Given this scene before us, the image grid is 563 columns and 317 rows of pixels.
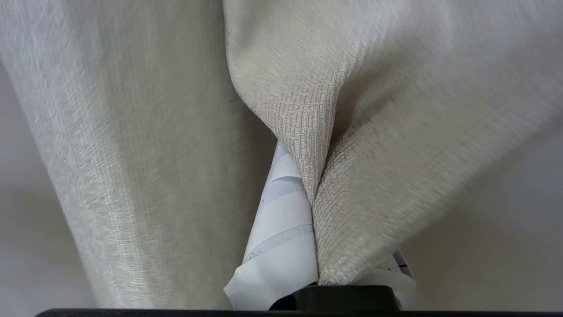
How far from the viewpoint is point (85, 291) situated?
0.542m

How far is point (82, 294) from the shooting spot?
1.771 ft

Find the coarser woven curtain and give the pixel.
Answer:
(374,176)
